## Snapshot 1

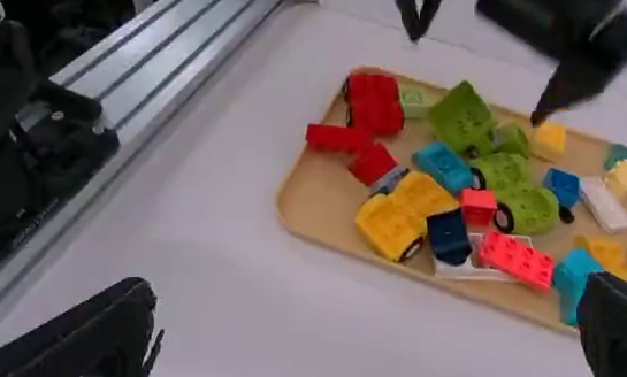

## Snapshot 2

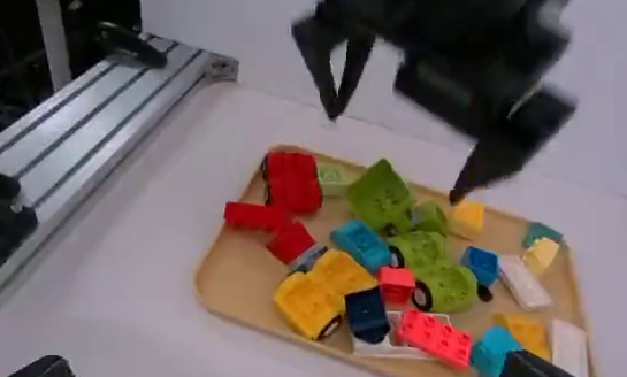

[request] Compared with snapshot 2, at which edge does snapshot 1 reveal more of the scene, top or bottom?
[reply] bottom
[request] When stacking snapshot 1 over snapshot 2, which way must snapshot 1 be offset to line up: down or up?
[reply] down
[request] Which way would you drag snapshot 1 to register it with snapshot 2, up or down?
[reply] down
